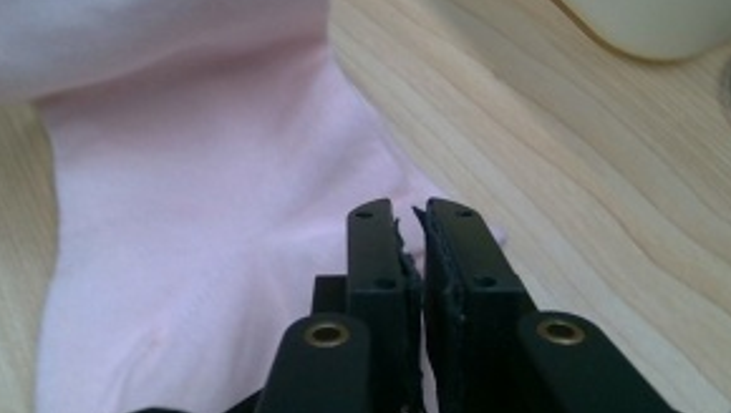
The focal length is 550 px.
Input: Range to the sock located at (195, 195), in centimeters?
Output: 11.5
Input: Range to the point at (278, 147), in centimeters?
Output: 12.1
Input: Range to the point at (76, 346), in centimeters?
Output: 10.4
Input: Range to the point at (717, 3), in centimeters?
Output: 15.4
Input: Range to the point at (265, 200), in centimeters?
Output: 11.4
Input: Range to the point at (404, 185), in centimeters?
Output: 12.1
